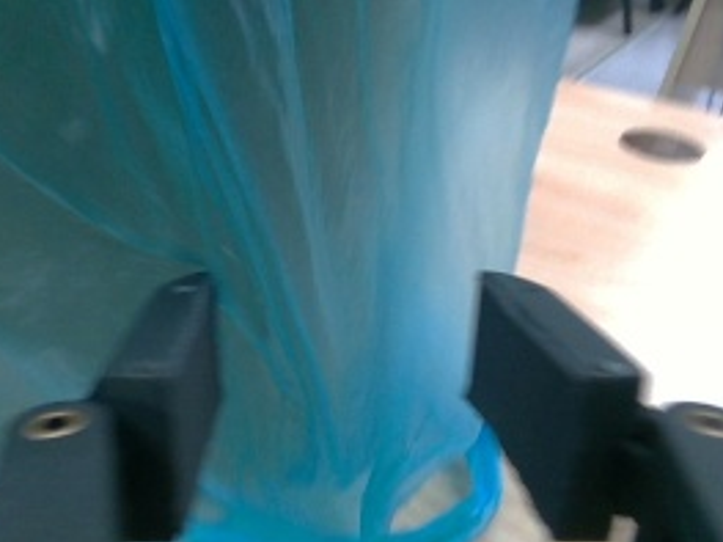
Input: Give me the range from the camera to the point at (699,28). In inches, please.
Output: Approx. 56.3 in
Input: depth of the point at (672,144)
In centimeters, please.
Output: Approx. 41.1 cm
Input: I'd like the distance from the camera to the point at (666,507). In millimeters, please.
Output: Approx. 67 mm
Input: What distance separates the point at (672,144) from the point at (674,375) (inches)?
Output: Approx. 8.9 in
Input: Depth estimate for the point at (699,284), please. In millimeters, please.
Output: Approx. 287 mm
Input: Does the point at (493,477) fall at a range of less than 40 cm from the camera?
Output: Yep
